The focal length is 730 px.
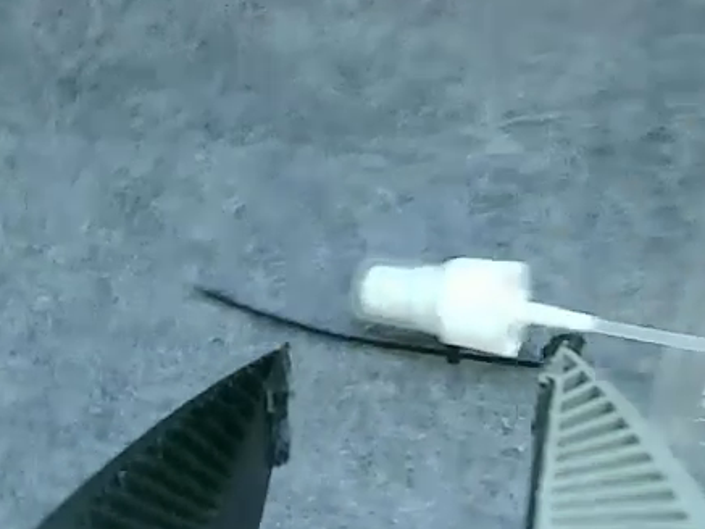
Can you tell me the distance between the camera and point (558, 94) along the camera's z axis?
0.189 metres

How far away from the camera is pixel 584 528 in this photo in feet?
0.284

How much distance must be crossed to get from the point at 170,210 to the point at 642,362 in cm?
13.6

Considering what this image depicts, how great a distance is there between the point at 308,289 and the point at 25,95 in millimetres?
104

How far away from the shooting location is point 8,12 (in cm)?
21.2

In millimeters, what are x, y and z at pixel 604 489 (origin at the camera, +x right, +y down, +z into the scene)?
(31, 28, 93)

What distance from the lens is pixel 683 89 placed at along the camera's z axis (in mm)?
184

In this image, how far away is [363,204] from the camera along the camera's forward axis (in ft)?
0.661

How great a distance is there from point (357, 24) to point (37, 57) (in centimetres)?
9.6

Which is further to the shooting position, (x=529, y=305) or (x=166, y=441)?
(x=529, y=305)

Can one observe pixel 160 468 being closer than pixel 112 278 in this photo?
Yes

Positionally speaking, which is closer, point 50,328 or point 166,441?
point 166,441

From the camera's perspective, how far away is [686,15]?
18.2 cm

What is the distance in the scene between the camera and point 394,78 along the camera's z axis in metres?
0.196

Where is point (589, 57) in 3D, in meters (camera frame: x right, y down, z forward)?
(0.059, -0.052, 0.187)

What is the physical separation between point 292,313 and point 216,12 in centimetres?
8.7

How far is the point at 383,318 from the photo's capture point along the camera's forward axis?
193mm

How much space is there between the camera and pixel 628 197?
190 millimetres

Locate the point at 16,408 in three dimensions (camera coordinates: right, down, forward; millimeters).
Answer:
(-108, 47, 230)

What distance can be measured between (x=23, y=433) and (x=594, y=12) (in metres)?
0.209

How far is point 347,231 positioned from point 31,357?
0.110 meters

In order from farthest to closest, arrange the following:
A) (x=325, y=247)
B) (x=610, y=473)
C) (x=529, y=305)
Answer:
1. (x=325, y=247)
2. (x=529, y=305)
3. (x=610, y=473)

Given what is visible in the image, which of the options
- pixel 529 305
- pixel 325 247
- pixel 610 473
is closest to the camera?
pixel 610 473
